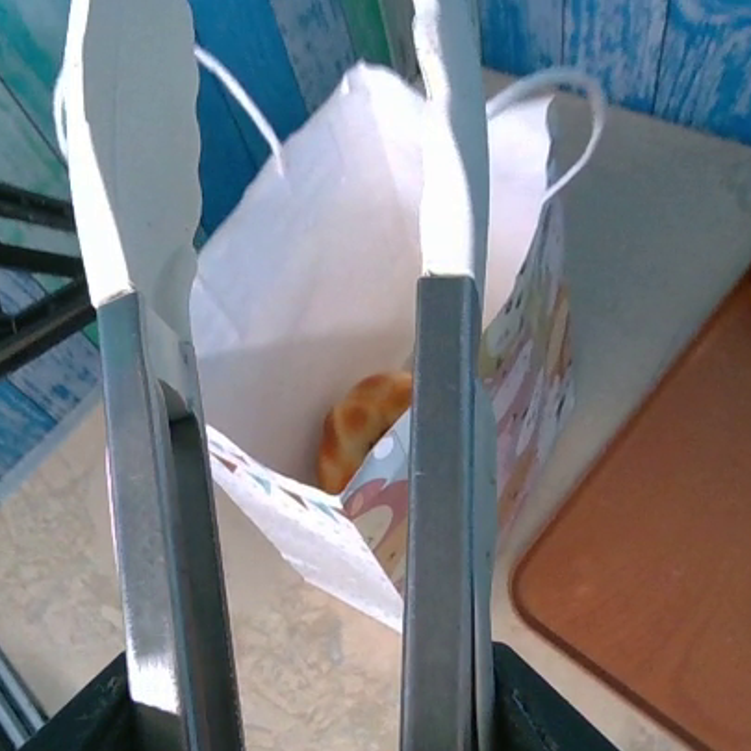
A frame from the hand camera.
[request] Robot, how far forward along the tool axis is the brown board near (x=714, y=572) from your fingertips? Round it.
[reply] Still 0.29 m.
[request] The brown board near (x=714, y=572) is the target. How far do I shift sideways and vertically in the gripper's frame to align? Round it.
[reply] Move 0.25 m to the right and 0.21 m down.
